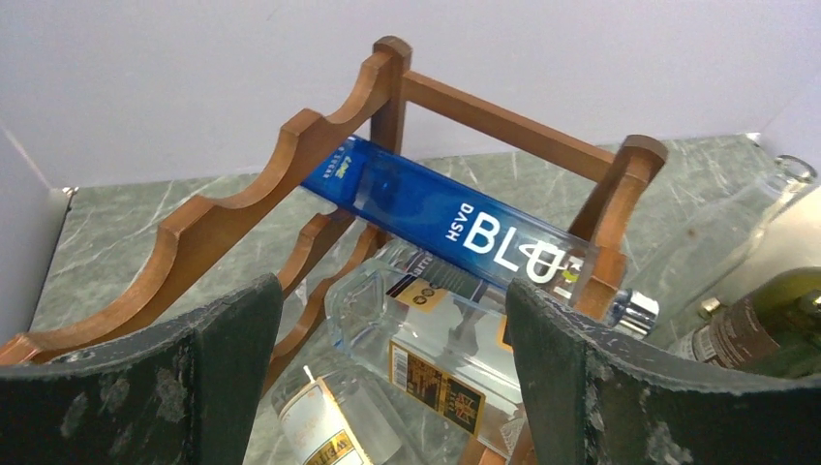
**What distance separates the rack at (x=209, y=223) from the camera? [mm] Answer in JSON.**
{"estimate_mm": 225}

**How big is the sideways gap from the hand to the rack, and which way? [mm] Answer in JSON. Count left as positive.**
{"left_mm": 102}

